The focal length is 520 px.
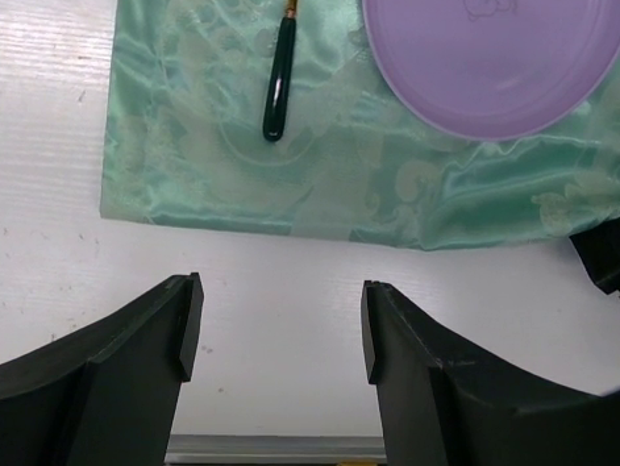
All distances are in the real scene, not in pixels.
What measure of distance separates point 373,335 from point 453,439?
7.4cm

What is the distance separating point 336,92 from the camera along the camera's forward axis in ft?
1.208

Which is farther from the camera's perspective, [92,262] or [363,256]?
[363,256]

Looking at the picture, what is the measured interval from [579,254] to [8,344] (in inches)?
17.69

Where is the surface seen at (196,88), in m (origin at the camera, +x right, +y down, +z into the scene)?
(-0.077, -0.098, 0.351)

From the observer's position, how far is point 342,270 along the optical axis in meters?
0.414

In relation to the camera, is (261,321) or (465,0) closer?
(465,0)

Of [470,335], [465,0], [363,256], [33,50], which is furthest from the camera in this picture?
[470,335]

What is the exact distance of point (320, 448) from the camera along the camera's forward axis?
18.30 inches

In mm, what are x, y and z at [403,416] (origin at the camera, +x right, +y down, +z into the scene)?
(18, 36, 101)

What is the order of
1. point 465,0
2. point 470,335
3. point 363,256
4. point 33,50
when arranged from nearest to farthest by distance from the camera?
1. point 33,50
2. point 465,0
3. point 363,256
4. point 470,335

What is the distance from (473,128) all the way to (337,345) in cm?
20.4

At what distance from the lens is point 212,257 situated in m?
0.393

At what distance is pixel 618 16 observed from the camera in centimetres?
37.3

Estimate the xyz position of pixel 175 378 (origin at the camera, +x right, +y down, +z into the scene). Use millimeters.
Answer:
(-35, 38, 133)

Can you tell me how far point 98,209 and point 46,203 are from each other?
0.035 metres

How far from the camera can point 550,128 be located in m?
0.398

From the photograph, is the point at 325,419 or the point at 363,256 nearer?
the point at 363,256

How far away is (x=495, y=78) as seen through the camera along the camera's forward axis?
38.1 centimetres

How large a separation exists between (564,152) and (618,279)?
10.6 centimetres

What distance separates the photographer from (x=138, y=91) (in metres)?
0.344

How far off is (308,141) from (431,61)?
10.4cm

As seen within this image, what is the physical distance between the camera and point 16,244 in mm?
365
